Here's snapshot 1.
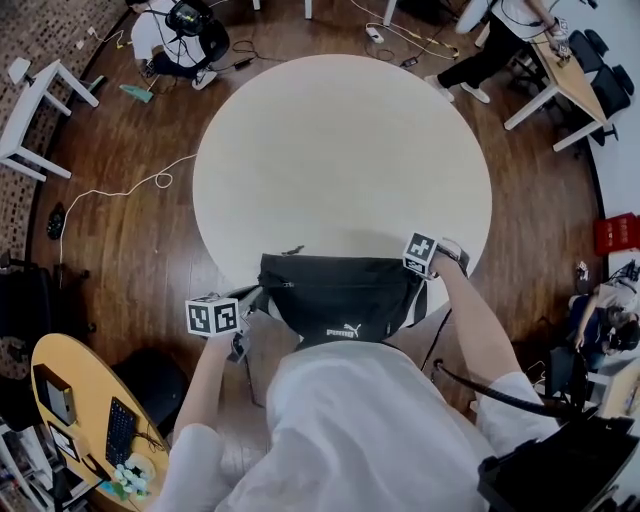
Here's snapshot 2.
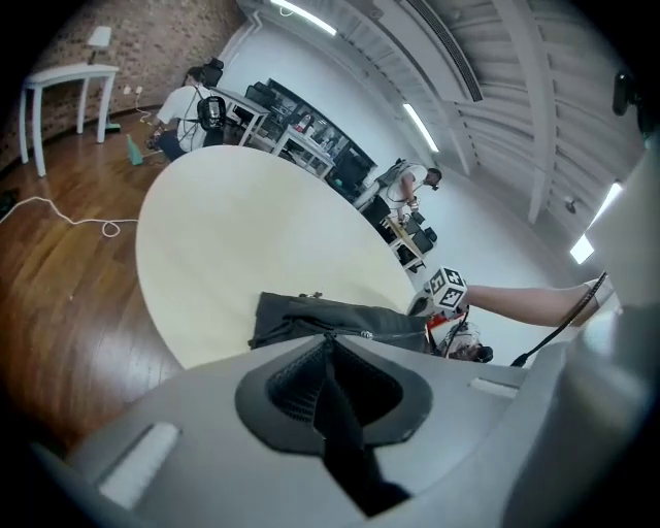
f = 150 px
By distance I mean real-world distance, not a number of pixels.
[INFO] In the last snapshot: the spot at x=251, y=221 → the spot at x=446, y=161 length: 16.9 ft
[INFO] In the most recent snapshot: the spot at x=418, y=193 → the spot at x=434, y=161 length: 3.8 ft
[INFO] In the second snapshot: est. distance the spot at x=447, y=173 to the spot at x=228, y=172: 15.9 ft
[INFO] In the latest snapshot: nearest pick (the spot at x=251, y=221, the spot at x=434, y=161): The spot at x=251, y=221
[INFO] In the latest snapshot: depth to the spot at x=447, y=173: 10.5 ft
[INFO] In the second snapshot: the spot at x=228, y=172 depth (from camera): 1.1 ft
